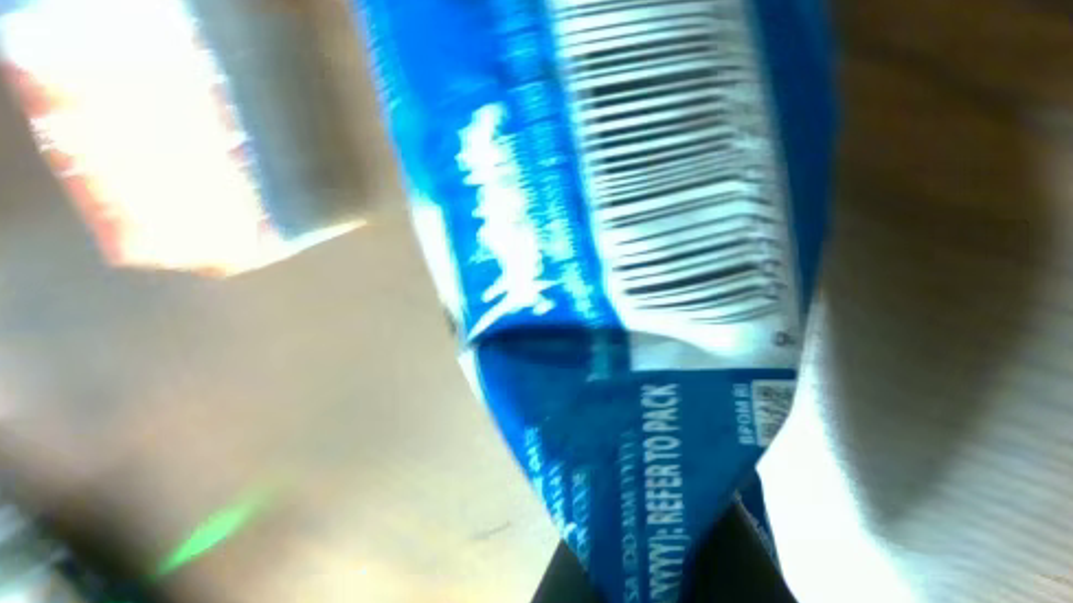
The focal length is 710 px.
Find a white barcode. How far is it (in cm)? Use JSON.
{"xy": [659, 66], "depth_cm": 6.1}
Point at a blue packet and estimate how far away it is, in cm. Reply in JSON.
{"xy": [591, 7], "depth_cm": 5.9}
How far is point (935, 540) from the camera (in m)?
0.134
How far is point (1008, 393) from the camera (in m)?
0.115
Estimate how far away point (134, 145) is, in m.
0.142
